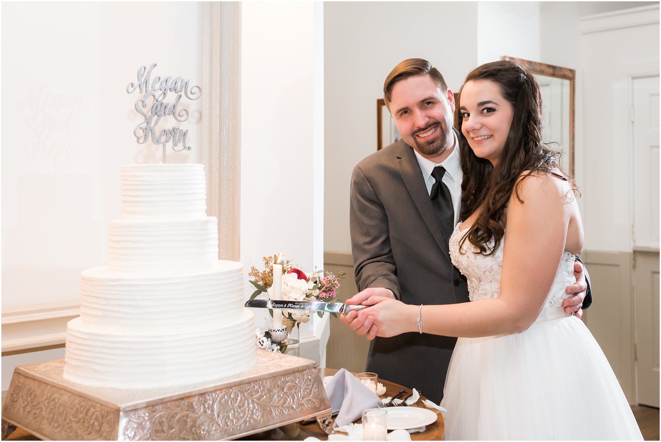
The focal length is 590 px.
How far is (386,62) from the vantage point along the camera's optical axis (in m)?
4.96

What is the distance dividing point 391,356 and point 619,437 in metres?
1.03

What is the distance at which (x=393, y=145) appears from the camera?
288 centimetres

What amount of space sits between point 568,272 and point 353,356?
11.3 feet

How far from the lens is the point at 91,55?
7.96ft

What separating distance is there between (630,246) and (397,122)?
3.49 metres

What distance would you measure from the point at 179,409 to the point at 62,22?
5.58ft

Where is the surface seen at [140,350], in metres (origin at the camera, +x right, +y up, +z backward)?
(-0.48, -0.32, -1.48)

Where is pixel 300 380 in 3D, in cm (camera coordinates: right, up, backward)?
(-9, -45, -167)

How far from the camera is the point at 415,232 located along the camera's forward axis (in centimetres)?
262

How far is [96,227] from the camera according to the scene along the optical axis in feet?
8.00

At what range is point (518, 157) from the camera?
1.99 meters

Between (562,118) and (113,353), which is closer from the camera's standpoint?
(113,353)

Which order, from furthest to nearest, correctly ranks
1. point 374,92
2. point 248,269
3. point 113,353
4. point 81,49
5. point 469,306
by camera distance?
point 374,92, point 248,269, point 81,49, point 469,306, point 113,353

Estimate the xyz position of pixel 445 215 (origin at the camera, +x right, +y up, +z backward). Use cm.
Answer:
(50, 3, -260)

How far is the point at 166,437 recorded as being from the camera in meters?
1.39

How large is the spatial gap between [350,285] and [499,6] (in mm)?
2653

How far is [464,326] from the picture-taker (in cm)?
197

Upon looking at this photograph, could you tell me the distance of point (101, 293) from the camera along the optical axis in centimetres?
154

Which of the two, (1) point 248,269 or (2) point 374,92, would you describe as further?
(2) point 374,92

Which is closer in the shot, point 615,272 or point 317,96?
point 317,96

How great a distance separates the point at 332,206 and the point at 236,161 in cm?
259

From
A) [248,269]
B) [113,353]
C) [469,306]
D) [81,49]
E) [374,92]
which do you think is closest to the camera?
[113,353]
